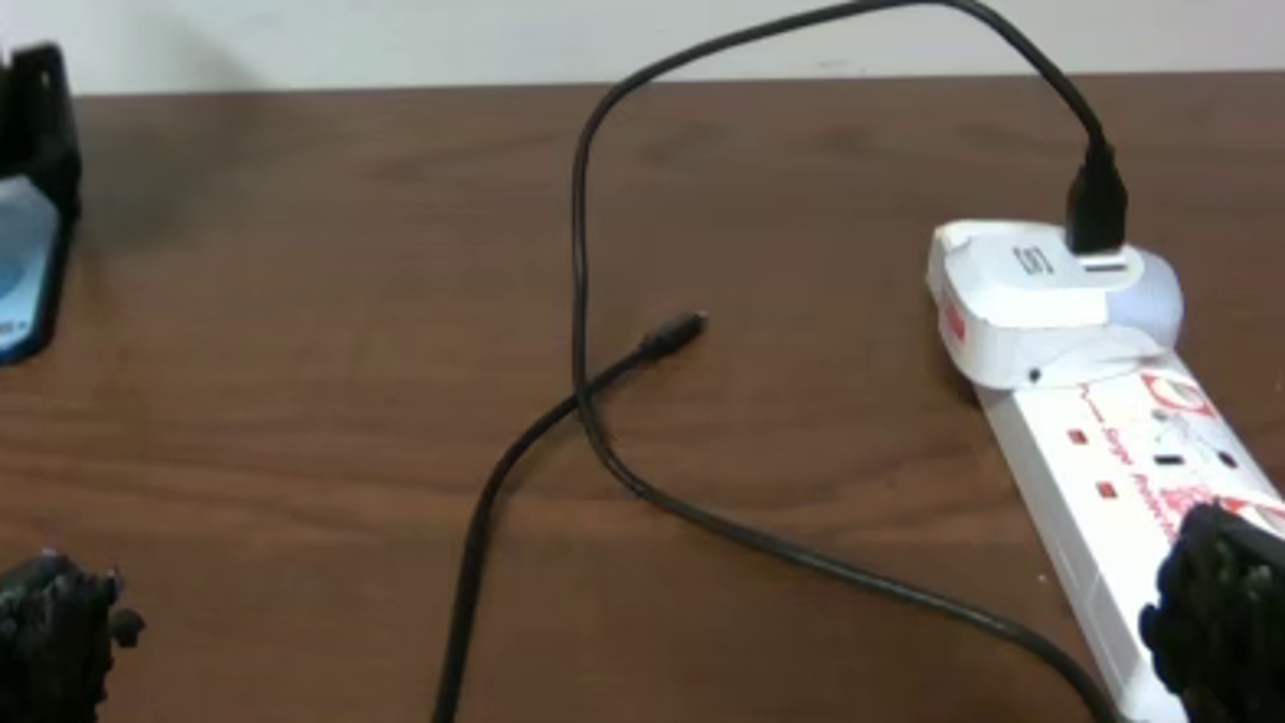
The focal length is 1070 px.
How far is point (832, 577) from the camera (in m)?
0.304
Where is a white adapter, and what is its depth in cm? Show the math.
Pixel: (1057, 322)
Edge pixels: (1024, 494), (1210, 406)
Apparent size = √((1210 - 1024)² + (494 - 406)²) = 206 px
Actual size ≈ 6.4 cm
Distance from the camera = focal length × actual size / apparent size = 1070 × 6.4 / 206 = 33.2 cm
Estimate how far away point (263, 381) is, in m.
0.392
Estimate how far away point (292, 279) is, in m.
0.449
